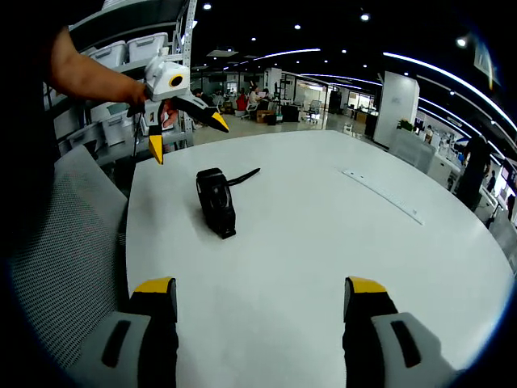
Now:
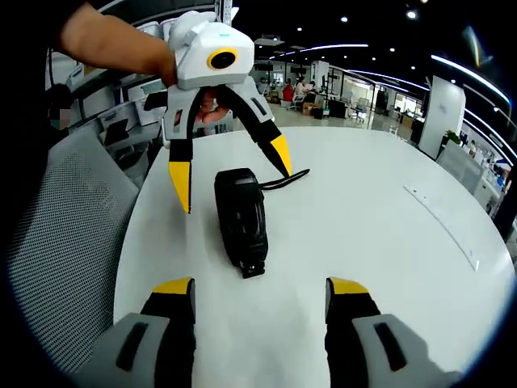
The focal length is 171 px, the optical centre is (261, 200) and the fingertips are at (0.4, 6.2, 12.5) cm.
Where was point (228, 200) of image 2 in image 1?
[208, 185]
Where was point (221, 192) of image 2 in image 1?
[202, 182]
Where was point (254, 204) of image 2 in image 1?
[223, 186]
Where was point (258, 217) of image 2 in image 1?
[227, 194]
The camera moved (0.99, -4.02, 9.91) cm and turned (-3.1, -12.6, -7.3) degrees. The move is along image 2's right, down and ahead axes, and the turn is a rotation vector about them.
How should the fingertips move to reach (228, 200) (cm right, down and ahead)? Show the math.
Same point in image 1: (208, 185)
Lens distortion: small
Without the rotation = (208, 185) rotated by (3.1, 12.6, 7.3) degrees = (250, 172)
Disparity in y = 172 - 200 = -28 px
Pixels from centre = 172 - 200 = -28 px
Depth = (focal length · move down - pixels from centre · move ahead) / disparity = (171 · (-4.02) - (-28) · 9.91) / (-28) = (-687.42 - (-277.48)) / (-28) = -409.94 / (-28) = 14.6 cm
Right of the camera = (x - centre x) · depth / focal length = (228 - 261) · 14.6 / 171 = -2.8 cm
Down from the camera = (y - centre y) · depth / focal length = (200 - 200) · 14.6 / 171 = 0.0 cm
From the fingertips = (right, down, depth) - fingertips = (-2.8, 0.0, 14.6) - (0.4, 6.2, 12.5) = (-3.2, -6.2, 2.1) cm
Would the fingertips close on that exact spot? no
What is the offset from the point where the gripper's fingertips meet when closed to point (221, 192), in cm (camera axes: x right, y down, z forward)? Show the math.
Same point in image 1: (202, 182)
Lens distortion: too large to triangulate
Depth ≈ 15.5 cm
Right of the camera = (x - centre x) · depth / focal length = (221 - 261) · 15.5 / 171 = -3.6 cm
Down from the camera = (y - centre y) · depth / focal length = (192 - 200) · 15.5 / 171 = -0.7 cm
From the fingertips = (right, down, depth) - fingertips = (-3.6, -0.7, 15.5) - (0.4, 6.2, 12.5) = (-4.0, -6.9, 3.0) cm
Would the fingertips close on that exact spot? no
